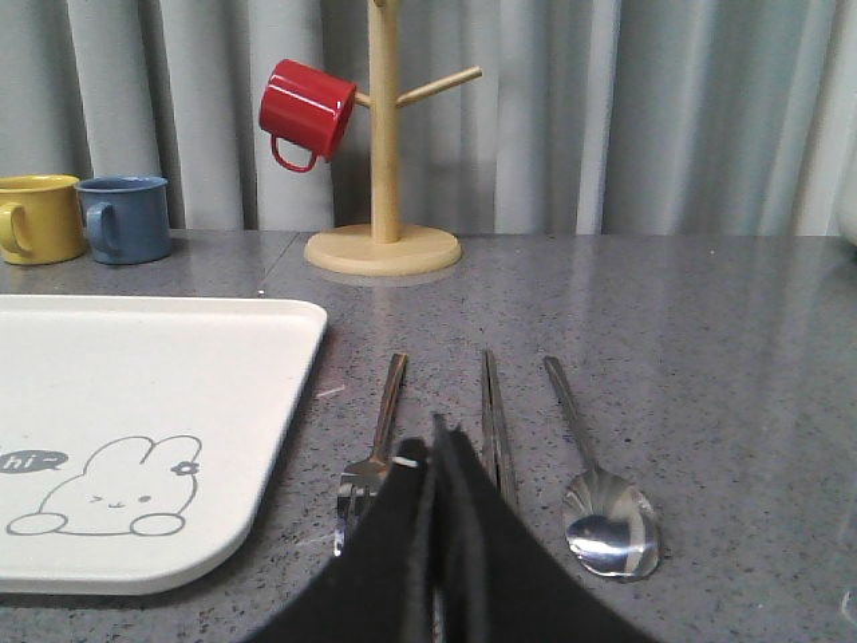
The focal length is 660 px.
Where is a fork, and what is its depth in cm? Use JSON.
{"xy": [366, 473], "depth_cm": 27.9}
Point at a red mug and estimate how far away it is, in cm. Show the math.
Location: (304, 111)
Edge pixels: (262, 104), (343, 134)
Apparent size = √((343 − 262)² + (134 − 104)²) = 86 px
Real size ≈ 7.0 cm
Distance = focal length × real size / apparent size = 660 × 7.0 / 86 = 53.7 cm
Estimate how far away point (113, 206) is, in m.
0.572
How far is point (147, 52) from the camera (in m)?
0.671
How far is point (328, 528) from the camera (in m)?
0.260
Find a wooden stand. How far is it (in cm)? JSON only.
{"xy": [384, 173], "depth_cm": 61.4}
